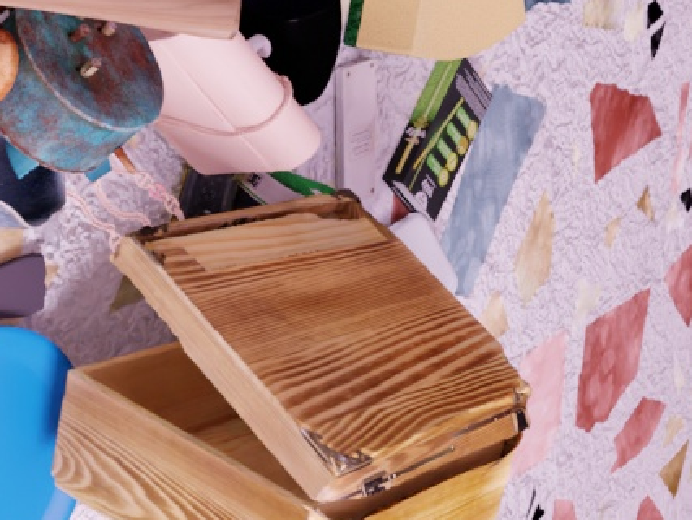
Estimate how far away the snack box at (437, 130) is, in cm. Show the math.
Edges: (472, 64), (405, 206)
Real size ≈ 15.4 cm
Size in pixels = √((472 − 405)² + (206 − 64)²) = 157 px
Focal length ≈ 1490 px
Distance from the camera = focal length × real size ÷ size in pixels = 1490 × 15.4 ÷ 157 = 146.2 cm
